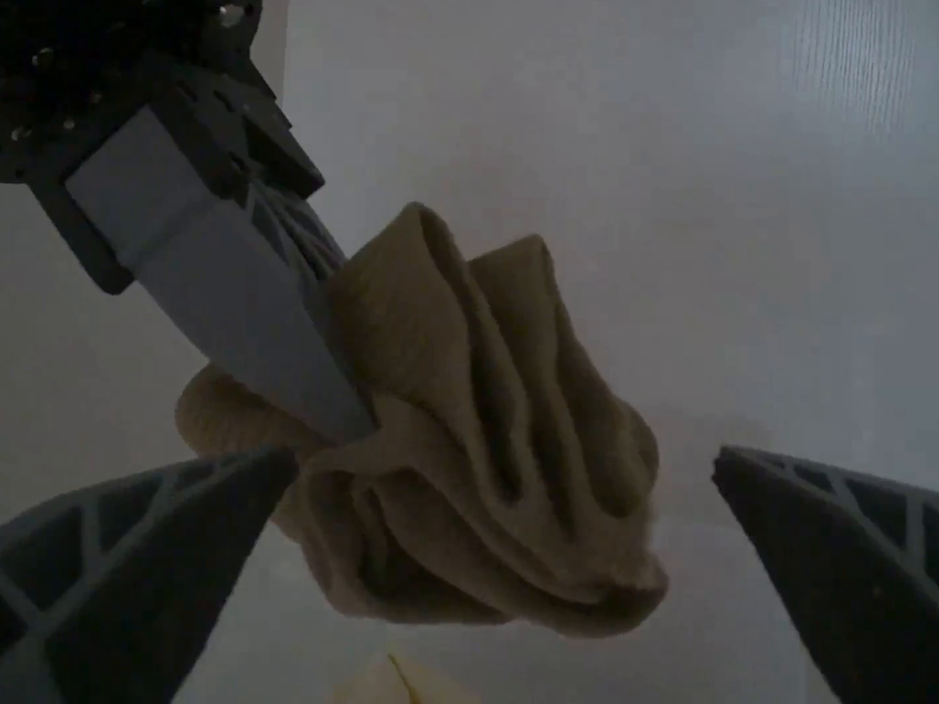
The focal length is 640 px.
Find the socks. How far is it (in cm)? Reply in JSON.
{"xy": [483, 449], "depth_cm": 10.7}
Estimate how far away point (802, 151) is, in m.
0.447
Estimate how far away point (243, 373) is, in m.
0.126
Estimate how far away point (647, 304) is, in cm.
49.8
